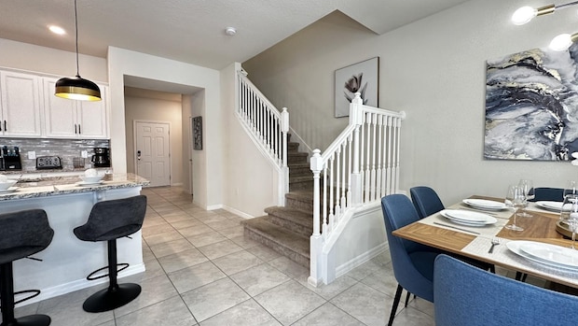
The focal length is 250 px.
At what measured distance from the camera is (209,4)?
273 centimetres

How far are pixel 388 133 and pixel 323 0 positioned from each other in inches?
70.3

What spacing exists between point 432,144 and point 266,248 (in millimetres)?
2461

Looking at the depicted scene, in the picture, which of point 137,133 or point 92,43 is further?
point 137,133

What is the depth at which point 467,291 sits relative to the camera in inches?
31.9

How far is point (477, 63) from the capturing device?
263 centimetres

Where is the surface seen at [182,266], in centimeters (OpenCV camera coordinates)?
(-117, 113, 271)

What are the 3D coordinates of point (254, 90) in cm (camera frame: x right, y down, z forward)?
(-61, -128, 430)

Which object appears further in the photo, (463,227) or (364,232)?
(364,232)

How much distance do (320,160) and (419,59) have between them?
81.0 inches

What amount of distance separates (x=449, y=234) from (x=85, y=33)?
4.75 metres

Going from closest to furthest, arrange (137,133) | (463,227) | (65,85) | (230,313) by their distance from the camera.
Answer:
(463,227) → (230,313) → (65,85) → (137,133)

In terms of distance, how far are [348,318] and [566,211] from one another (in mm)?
1504

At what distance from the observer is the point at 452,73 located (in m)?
2.81

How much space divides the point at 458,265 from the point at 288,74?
186 inches

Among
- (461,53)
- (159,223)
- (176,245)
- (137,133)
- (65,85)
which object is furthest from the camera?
(137,133)

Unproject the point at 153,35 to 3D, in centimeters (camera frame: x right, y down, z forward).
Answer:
(-190, -179, 345)

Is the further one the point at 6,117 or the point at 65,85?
the point at 6,117

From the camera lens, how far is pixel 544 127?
228 cm

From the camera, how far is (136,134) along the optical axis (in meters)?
7.43

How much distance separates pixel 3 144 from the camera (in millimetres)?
3624

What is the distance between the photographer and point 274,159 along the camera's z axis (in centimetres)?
383

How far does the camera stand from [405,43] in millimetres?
3199
